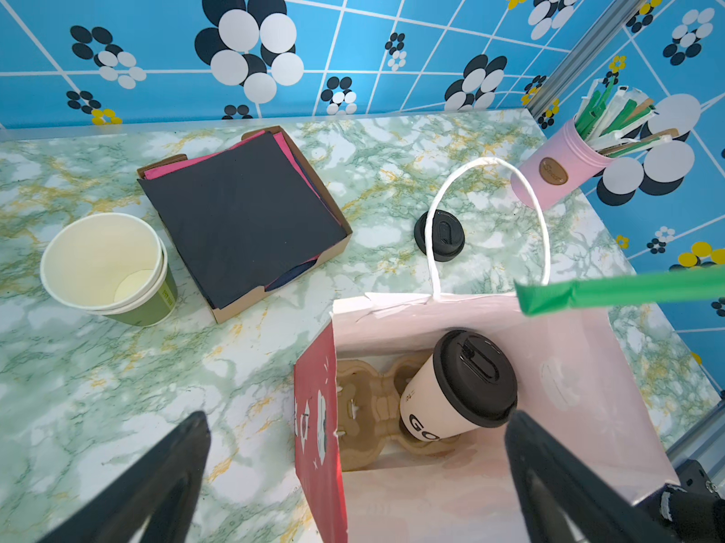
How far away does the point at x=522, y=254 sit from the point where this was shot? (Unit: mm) 629 millimeters.
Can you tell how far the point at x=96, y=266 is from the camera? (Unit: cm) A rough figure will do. 29 centimeters.
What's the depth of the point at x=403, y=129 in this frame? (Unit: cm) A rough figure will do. 65 centimeters.
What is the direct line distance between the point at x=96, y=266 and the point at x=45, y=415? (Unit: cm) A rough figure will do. 15 centimeters.
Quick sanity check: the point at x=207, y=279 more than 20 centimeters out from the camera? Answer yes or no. Yes.
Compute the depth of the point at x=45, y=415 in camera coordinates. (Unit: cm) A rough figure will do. 30 centimeters.
